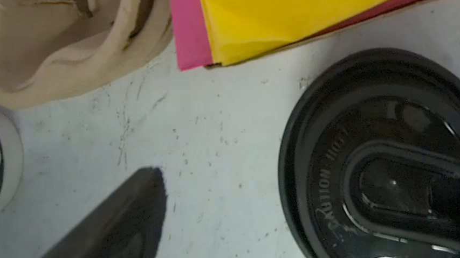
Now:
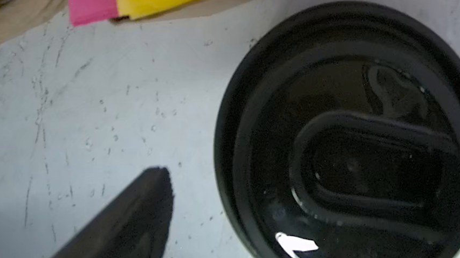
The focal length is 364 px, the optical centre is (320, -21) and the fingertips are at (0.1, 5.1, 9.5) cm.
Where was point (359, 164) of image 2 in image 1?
[397, 185]
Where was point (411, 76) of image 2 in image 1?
[436, 112]
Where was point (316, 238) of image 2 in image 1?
[365, 248]
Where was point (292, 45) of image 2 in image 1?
[339, 86]
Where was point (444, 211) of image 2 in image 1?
out of view
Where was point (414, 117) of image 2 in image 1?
[440, 146]
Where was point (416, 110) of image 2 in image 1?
[441, 140]
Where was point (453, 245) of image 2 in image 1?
out of view
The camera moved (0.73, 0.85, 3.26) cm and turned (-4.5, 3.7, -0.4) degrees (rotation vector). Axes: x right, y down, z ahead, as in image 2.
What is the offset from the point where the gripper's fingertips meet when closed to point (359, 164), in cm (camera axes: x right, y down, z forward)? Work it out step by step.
Same point in image 1: (397, 185)
Lens distortion: small, but non-square pixels can throw off triangulation
Depth by eye: about 11.2 cm
Right of the camera: about 1.2 cm
Down from the camera: about 5.3 cm
Offset = (right, down, depth) - fingertips = (1.2, 5.3, 11.2) - (0.1, 5.1, 9.5) = (1.1, 0.2, 1.7) cm
Would the fingertips close on that exact spot? maybe
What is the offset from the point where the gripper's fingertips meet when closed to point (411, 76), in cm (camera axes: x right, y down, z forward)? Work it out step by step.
Same point in image 1: (436, 112)
Lens distortion: small
With the camera's turn undone = (436, 112) rotated by (4.5, -3.7, 0.4) degrees = (407, 79)
Shift in x = 407 - 411 = -4 px, too small to triangulate
Depth by eye: about 10.8 cm
Right of the camera: about 2.7 cm
Down from the camera: about 2.7 cm
Offset = (right, down, depth) - fingertips = (2.7, 2.7, 10.8) - (0.1, 5.1, 9.5) = (2.6, -2.4, 1.3) cm
Would the fingertips close on that exact spot? no
